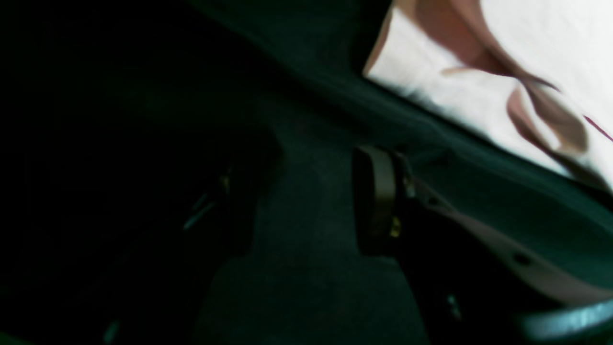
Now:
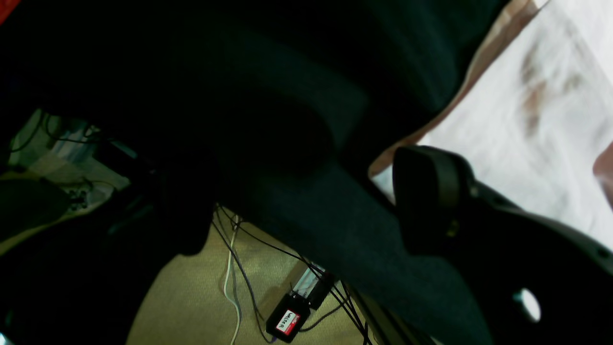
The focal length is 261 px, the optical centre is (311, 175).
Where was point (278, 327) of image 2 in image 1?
out of view
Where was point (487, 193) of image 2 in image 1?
on the gripper
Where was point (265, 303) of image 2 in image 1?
out of view
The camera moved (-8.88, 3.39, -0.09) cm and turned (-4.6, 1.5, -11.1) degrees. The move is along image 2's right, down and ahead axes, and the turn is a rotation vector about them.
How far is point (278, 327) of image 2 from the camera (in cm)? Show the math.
Same point in image 1: out of view, so can't triangulate
Estimated depth ≈ 84.5 cm
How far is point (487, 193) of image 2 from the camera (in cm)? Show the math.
Same point in image 1: it moves with the camera, so can't triangulate
Estimated depth ≈ 7.2 cm
